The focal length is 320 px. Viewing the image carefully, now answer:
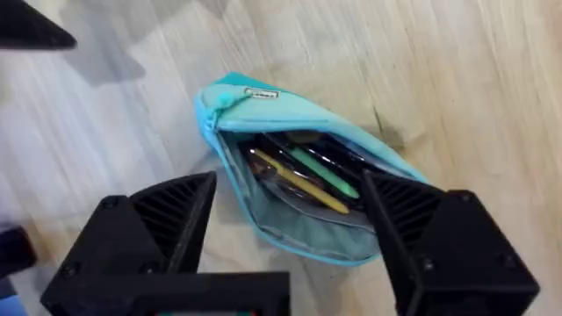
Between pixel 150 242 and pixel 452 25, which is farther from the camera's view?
pixel 452 25

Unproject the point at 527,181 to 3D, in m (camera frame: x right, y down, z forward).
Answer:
(0.269, 0.031, 0.356)

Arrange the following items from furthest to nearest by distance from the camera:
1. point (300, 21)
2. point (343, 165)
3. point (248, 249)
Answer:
point (248, 249) → point (300, 21) → point (343, 165)

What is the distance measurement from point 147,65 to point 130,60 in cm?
1.8

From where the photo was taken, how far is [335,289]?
1.203ft

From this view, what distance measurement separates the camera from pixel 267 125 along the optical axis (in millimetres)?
251

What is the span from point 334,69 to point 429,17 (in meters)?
0.114

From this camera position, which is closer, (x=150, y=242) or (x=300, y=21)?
(x=150, y=242)

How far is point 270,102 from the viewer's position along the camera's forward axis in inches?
11.05

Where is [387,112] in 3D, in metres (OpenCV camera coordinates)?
(0.111, -0.044, 0.347)

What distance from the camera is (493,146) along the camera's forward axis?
1.155ft

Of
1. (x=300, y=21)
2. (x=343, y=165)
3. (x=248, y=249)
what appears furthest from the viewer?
(x=248, y=249)

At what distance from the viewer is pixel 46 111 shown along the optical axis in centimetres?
34.2

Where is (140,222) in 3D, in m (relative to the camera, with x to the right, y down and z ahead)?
(-0.058, 0.028, 0.131)

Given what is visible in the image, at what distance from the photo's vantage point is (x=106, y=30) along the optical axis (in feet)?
1.094

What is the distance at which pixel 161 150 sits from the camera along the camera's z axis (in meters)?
0.348

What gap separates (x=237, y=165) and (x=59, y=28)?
0.519ft

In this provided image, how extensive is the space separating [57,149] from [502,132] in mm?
484

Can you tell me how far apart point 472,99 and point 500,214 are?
134mm

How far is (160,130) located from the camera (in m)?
0.346

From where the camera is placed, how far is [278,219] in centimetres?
29.9

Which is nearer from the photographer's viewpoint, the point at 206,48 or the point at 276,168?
the point at 276,168

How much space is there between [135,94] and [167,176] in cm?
9.4
